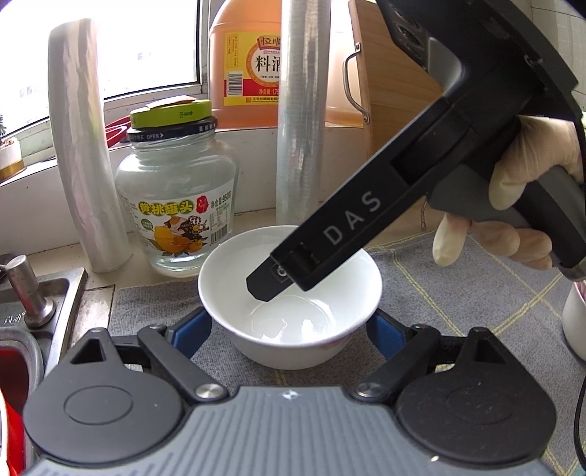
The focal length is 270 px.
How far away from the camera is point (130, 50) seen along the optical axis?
0.941 ft

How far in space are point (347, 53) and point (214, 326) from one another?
345 mm

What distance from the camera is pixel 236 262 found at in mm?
186

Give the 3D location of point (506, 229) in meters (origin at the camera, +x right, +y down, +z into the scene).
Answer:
(0.094, -0.007, 0.092)

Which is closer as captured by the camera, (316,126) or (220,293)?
(220,293)

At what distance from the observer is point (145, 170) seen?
0.607ft

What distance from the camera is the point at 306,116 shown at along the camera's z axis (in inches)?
9.18

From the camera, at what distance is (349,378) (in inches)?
6.08

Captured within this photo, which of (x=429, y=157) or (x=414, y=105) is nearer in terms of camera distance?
(x=429, y=157)

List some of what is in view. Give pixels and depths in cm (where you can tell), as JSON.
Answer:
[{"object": "grey mat", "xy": [458, 293], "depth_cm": 22.5}, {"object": "wooden board", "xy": [396, 73], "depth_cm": 26.4}, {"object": "orange bottle", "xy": [249, 66], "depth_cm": 26.3}, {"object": "glass jar", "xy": [176, 205]}, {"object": "white vessel", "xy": [575, 322]}, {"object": "white bowl", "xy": [293, 322], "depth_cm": 18.1}]

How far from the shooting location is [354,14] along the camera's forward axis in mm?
235

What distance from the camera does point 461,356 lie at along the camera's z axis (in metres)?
0.071

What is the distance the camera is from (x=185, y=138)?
7.44 inches

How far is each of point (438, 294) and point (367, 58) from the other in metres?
0.263

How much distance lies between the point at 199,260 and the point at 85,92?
18.9 cm

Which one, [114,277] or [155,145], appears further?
[114,277]

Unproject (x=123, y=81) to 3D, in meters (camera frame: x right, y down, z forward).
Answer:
(-0.260, -0.256, 0.310)

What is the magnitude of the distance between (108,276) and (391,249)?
11.56 inches
